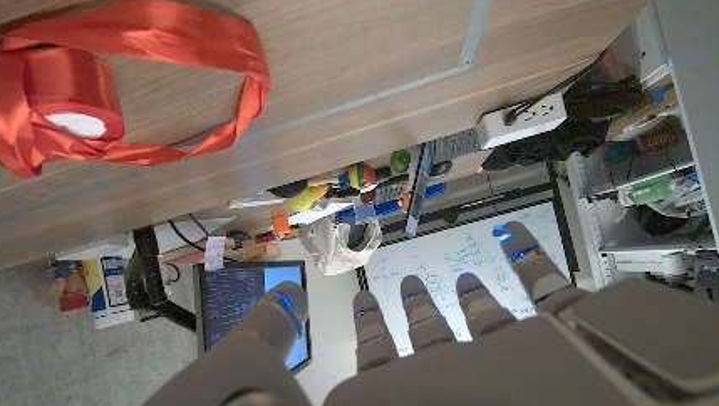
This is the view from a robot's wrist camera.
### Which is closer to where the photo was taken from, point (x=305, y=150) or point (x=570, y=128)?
Point (x=305, y=150).

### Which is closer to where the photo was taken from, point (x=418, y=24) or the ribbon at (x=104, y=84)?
The ribbon at (x=104, y=84).

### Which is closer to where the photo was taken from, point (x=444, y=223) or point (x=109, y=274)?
Point (x=109, y=274).

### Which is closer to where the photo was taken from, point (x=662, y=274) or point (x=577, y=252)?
Point (x=662, y=274).

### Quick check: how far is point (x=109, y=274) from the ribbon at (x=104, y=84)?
106 cm.

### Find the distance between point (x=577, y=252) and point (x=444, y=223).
84 cm.

